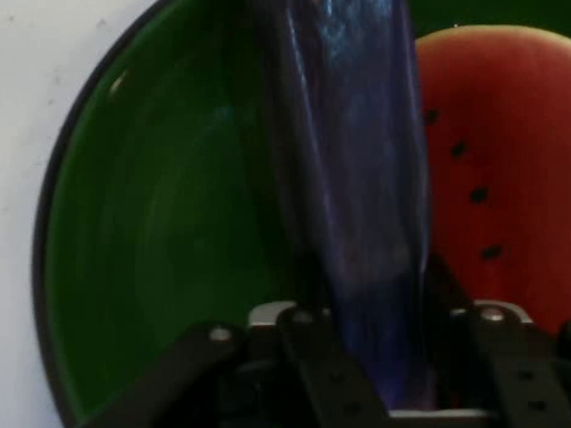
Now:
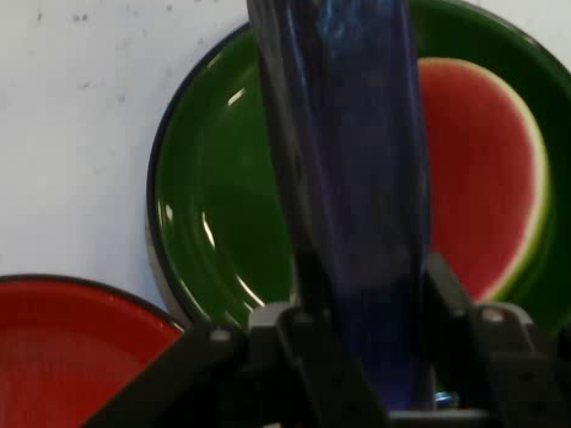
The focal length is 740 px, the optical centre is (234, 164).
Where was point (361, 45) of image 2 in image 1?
moved
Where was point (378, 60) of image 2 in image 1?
moved
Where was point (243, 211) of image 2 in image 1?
[199, 301]
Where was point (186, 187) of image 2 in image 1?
[100, 275]
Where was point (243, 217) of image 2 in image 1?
[201, 312]
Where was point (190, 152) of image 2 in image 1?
[102, 215]
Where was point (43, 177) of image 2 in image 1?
out of view
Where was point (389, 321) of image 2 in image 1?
moved
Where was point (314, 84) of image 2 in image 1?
moved
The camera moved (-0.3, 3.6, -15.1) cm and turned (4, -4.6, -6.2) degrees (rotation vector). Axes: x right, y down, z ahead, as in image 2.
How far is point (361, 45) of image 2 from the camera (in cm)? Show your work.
In image 1: it moved, so can't triangulate
Estimated depth ≈ 15.5 cm
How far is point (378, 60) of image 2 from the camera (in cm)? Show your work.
In image 1: it moved, so can't triangulate
Estimated depth ≈ 15.7 cm
